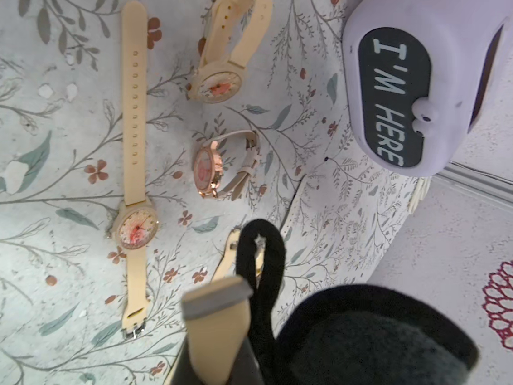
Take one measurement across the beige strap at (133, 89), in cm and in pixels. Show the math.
Physical size ~ 10.9 cm
Edge pixels: (133, 203), (134, 1)
Apparent size = sqrt((134 - 133)**2 + (203 - 1)**2) = 202 px
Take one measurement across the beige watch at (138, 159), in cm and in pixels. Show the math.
Physical size ~ 22.2 cm
Edge pixels: (131, 337), (144, 7)
Apparent size = sqrt((144 - 131)**2 + (337 - 7)**2) = 330 px
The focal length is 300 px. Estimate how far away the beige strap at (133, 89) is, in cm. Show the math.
Depth = focal length * physical size / apparent size = 300 * 10.9 / 202 = 16.2 cm
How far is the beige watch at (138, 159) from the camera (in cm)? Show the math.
Depth = focal length * physical size / apparent size = 300 * 22.2 / 330 = 20.2 cm
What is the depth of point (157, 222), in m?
0.211
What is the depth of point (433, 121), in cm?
25.7
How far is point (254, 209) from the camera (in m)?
0.290
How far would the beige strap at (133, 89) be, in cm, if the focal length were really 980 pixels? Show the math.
Depth = focal length * physical size / apparent size = 980 * 10.9 / 202 = 52.9 cm
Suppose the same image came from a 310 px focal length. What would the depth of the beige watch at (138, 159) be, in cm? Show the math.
Depth = focal length * physical size / apparent size = 310 * 22.2 / 330 = 20.9 cm
